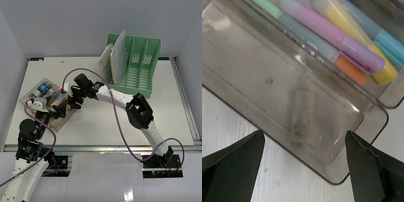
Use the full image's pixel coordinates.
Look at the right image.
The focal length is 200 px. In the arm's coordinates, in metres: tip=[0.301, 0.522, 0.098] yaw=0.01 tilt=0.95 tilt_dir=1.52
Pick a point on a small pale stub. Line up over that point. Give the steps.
Small pale stub: at (302, 113)
Going straight down, the gripper lands at: (302, 132)
Offset right in the picture ≈ 0.000 m
Offset up in the picture ≈ 0.021 m
Picture right, in the arm's axes = (cos(yaw), sin(yaw)) = (cos(0.01), sin(0.01)) = (1.000, 0.010)
Picture up, in the arm's axes = (-sin(yaw), cos(yaw)) = (-0.010, 1.000)
Move = offset right × picture right + offset up × picture up = 0.000 × (1.000, 0.010) + 0.021 × (-0.010, 1.000) = (0.000, 0.021) m
Goal = tip + move = (0.301, 0.522) + (0.000, 0.021) = (0.301, 0.543) m
Distance to move = √(0.000² + 0.021²) = 0.021 m
Lined up to begin with (within 0.02 m)? 0.021 ≥ 0.02, so no
